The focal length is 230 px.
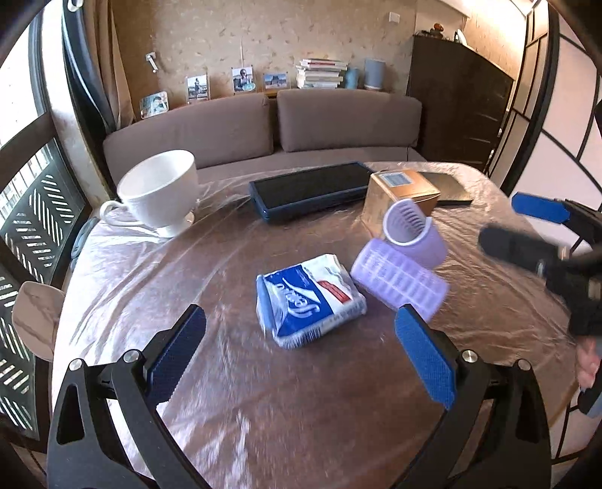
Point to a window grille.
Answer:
[38,226]

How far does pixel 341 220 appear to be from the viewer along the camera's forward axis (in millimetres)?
225

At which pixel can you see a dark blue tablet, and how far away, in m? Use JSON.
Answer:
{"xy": [312, 190], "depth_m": 0.230}

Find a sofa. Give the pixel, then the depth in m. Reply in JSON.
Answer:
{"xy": [263, 128], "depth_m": 1.048}

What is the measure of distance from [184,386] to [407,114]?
5.074 feet

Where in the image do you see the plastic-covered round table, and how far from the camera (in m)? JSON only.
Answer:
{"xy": [263, 414], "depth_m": 0.113}

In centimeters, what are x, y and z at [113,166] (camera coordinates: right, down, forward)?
(-98.4, -42.0, 88.1)

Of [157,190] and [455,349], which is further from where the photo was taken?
[157,190]

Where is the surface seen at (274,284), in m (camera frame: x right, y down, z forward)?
(-0.016, 0.025, 0.152)

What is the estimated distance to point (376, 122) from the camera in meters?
1.146

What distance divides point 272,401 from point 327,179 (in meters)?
0.215

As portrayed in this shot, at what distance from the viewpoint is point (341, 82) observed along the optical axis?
112.5cm

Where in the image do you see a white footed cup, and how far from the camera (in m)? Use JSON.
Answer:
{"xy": [160, 194], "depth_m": 0.157}

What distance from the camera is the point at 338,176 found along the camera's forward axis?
248mm

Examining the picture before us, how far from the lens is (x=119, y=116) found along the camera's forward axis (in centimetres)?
78.3

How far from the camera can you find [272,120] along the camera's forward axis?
1.078 m

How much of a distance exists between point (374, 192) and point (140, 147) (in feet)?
3.913

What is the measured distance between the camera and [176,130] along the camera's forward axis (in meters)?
0.907

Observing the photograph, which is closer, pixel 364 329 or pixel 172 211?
pixel 364 329

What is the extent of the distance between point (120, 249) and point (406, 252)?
0.275 metres

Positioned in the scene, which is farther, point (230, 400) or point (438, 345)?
point (230, 400)

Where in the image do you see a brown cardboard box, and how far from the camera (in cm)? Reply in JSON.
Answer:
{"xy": [401, 196], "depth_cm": 17.1}

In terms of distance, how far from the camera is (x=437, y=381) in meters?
0.062
